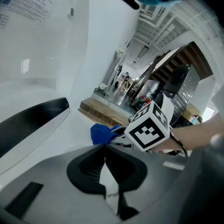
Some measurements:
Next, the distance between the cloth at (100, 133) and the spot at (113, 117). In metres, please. 0.819 m
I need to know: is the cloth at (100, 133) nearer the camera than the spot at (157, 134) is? No
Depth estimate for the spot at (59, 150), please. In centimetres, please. 13.0 cm
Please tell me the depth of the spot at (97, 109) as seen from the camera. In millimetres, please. 979 mm
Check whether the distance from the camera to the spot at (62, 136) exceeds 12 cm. Yes
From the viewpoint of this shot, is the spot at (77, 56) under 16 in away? Yes
